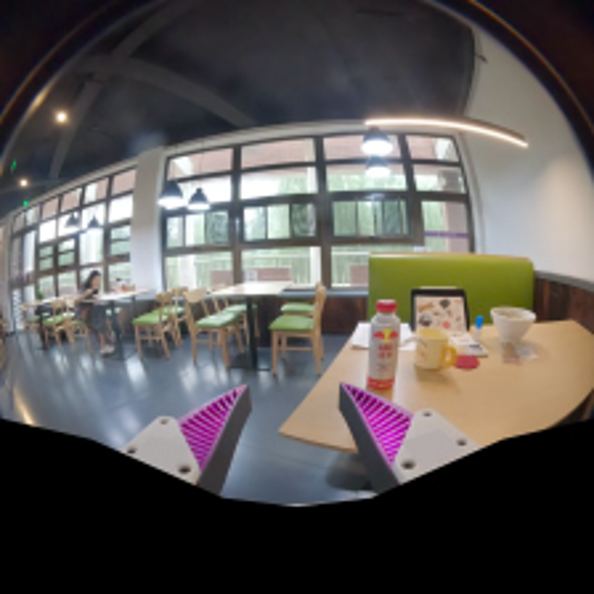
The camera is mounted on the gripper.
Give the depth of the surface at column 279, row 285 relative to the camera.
2.978 meters
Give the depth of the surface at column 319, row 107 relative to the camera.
2.449 meters
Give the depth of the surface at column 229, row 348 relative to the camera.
2.845 meters
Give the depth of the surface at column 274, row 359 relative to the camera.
2.199 meters
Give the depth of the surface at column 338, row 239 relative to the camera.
3.188 meters
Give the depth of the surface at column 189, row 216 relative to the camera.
3.347 meters
